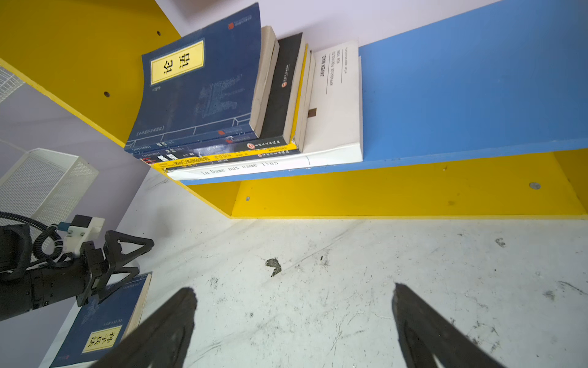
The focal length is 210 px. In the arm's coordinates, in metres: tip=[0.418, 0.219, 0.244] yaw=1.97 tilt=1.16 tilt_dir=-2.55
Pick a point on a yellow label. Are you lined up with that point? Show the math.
Yellow label: at (184, 60)
Where the gripper would land if lowered straight down: (362, 326)
Gap right in the picture ≈ -0.118 m
Gap up in the picture ≈ 0.240 m
Picture right, in the arm's axes = (cos(yaw), sin(yaw)) = (cos(1.97), sin(1.97)) = (-0.389, 0.921)
Picture up, in the arm's axes = (-sin(yaw), cos(yaw)) = (-0.921, -0.389)
Move = gap right × picture right + gap up × picture up = -0.118 × (-0.389, 0.921) + 0.240 × (-0.921, -0.389) = (-0.175, -0.202) m
Goal = tip + move = (0.418, 0.219) + (-0.175, -0.202) = (0.243, 0.017) m
Distance to move = √((-0.175)² + (-0.202)²) = 0.267 m
Lined up (within 0.02 m)? 0.267 ≥ 0.02, so no
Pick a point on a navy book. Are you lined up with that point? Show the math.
Navy book: at (201, 72)
Where the gripper would land if lowered straight down: (362, 326)
Gap right in the picture ≈ -0.095 m
Gap up in the picture ≈ 0.215 m
Picture right, in the arm's axes = (cos(yaw), sin(yaw)) = (cos(1.97), sin(1.97)) = (-0.389, 0.921)
Picture up, in the arm's axes = (-sin(yaw), cos(yaw)) = (-0.921, -0.389)
Move = gap right × picture right + gap up × picture up = -0.095 × (-0.389, 0.921) + 0.215 × (-0.921, -0.389) = (-0.161, -0.171) m
Goal = tip + move = (0.418, 0.219) + (-0.161, -0.171) = (0.257, 0.048) m
Distance to move = √((-0.161)² + (-0.171)²) = 0.235 m
Lined up (within 0.02 m)? 0.235 ≥ 0.02, so no
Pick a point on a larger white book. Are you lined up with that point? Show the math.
Larger white book: at (333, 141)
Where the gripper would land if lowered straight down: (362, 326)
Gap right in the picture ≈ 0.027 m (as if seen from straight overhead; perspective puts the point's pixel left of the landing spot)
Gap up in the picture ≈ 0.135 m
Picture right, in the arm's axes = (cos(yaw), sin(yaw)) = (cos(1.97), sin(1.97)) = (-0.389, 0.921)
Picture up, in the arm's axes = (-sin(yaw), cos(yaw)) = (-0.921, -0.389)
Move = gap right × picture right + gap up × picture up = 0.027 × (-0.389, 0.921) + 0.135 × (-0.921, -0.389) = (-0.135, -0.028) m
Goal = tip + move = (0.418, 0.219) + (-0.135, -0.028) = (0.283, 0.191) m
Distance to move = √((-0.135)² + (-0.028)²) = 0.138 m
Lined up (within 0.02 m)? 0.138 ≥ 0.02, so no
